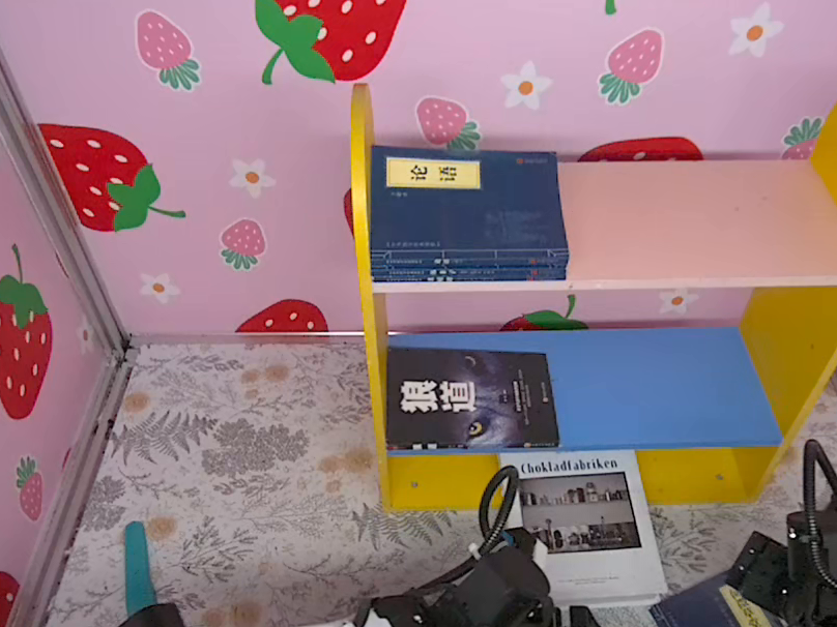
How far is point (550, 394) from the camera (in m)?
0.96
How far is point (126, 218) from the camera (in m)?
1.10
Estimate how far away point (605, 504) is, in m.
0.99
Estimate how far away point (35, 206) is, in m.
1.04
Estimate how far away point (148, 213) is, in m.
1.10
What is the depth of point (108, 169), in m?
1.04
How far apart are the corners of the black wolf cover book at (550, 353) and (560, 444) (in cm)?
13.8
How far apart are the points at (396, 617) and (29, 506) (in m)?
0.65
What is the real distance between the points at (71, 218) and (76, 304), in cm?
15.2
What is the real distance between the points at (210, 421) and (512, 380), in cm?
47.1
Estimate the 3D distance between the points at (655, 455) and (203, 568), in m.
0.64
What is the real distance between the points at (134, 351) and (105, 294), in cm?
10.8
